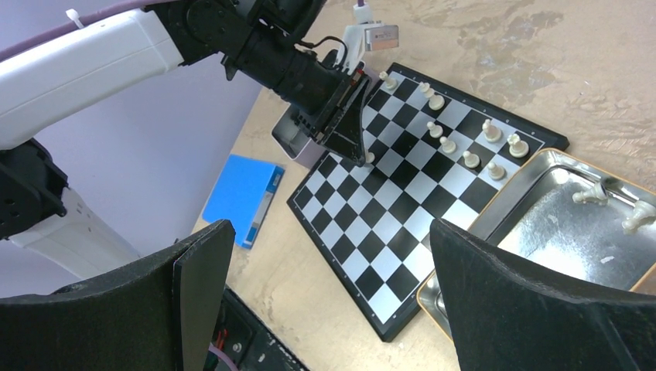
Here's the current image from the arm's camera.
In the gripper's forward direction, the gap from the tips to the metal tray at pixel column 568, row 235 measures 0.08 metres.
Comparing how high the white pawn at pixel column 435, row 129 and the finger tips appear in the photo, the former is higher.
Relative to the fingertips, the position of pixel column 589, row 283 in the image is lower.
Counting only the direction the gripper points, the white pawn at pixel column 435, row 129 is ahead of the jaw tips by 0.24 metres.
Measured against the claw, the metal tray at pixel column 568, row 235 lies right.
